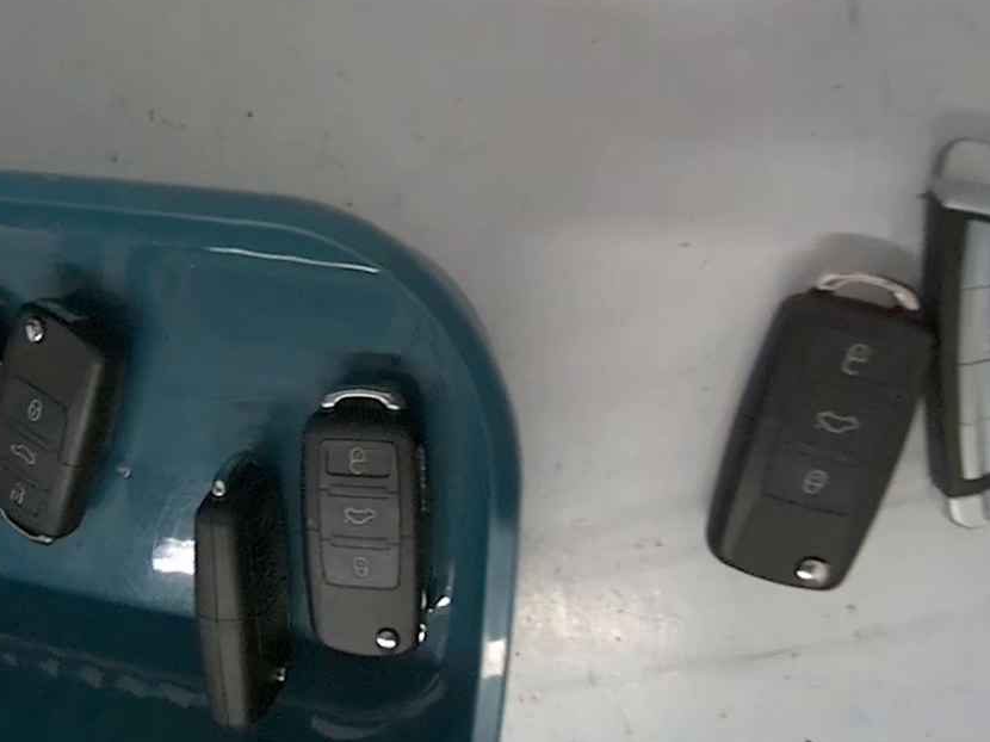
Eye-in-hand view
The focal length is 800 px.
If a box is put right beside the car key near 823,420 on its right-hand side in the picture, is it horizontally closer to the black key near 362,450 than the car key near 823,420 is?
No
Which way should the camera pan to push the car key near 823,420 further from the centre of the view, right or left?
Left
